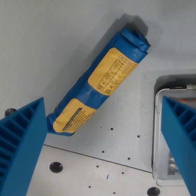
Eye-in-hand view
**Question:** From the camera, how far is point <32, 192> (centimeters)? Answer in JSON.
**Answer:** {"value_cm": 41.7}

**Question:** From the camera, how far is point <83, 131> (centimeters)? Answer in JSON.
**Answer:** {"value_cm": 37.4}

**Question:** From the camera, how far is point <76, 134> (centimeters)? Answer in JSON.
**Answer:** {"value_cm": 37.6}

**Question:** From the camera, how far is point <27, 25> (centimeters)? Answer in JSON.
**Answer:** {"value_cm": 31.8}

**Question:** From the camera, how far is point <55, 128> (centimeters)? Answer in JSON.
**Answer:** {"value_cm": 33.9}

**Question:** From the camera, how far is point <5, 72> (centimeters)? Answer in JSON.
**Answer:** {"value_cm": 34.1}

